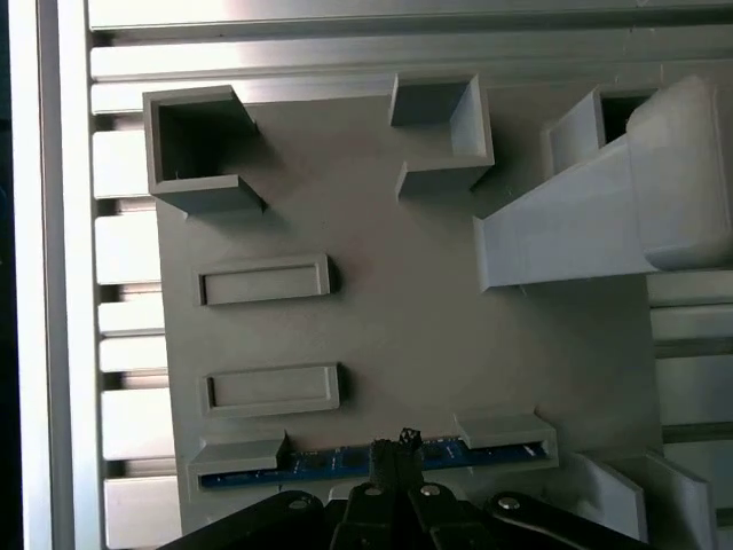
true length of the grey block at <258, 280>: 56 mm
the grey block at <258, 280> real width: 17 mm
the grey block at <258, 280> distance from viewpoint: 191 mm
